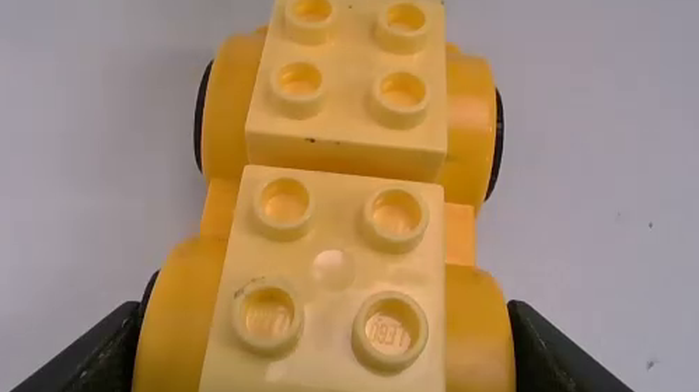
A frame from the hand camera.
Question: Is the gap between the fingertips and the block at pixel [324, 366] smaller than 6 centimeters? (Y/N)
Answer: Y

